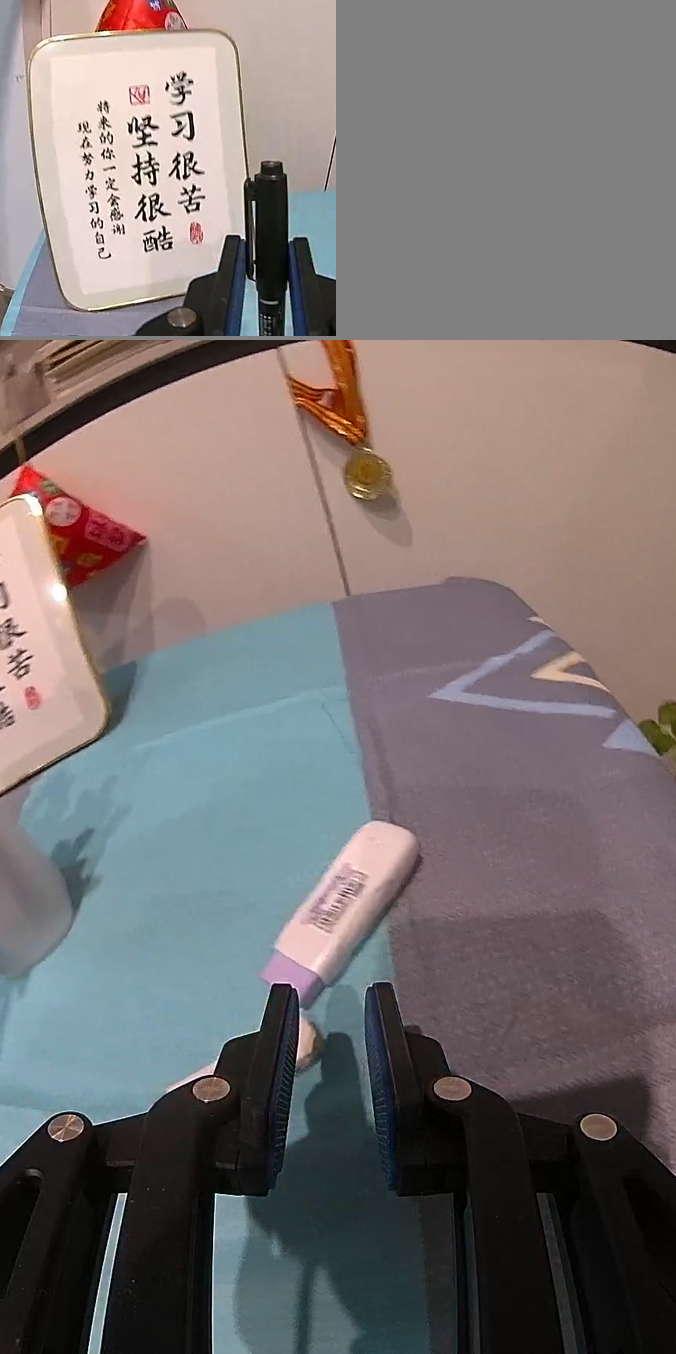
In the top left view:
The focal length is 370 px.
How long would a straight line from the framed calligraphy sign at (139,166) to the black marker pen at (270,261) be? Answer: about 0.217 meters
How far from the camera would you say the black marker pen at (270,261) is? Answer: about 0.111 meters
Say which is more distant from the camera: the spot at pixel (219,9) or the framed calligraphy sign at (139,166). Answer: the spot at pixel (219,9)
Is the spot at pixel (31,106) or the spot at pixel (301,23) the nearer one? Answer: the spot at pixel (31,106)
